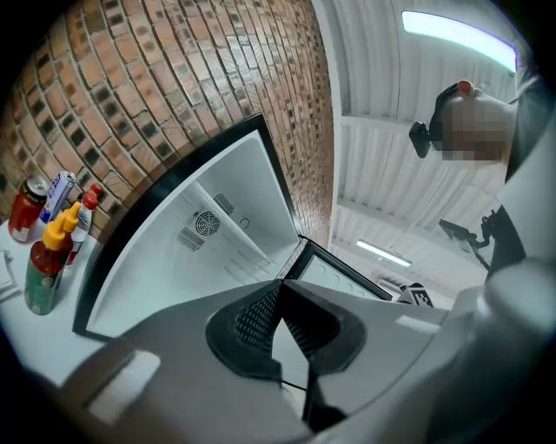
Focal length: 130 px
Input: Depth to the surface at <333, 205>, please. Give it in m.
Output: 2.099 meters
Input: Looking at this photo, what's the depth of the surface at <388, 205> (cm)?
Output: 178.0 centimeters
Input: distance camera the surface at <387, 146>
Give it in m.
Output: 1.181 meters
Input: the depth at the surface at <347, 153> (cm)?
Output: 163.1 centimeters
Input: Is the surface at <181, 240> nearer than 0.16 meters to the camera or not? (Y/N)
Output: N
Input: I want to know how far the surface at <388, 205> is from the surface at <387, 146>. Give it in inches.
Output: 40.2 inches
